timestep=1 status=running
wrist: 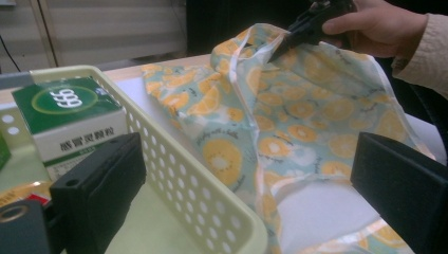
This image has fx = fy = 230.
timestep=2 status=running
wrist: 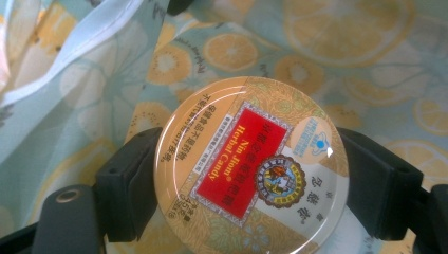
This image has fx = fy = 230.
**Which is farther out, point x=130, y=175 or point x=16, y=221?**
Point x=16, y=221

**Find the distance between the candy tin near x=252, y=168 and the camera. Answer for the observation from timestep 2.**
Around 0.069 m

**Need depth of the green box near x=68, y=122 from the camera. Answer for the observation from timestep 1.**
Around 0.199 m

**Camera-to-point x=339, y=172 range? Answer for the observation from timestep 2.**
Around 0.070 m

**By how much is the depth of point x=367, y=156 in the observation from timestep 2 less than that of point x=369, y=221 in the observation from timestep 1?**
0.186 m

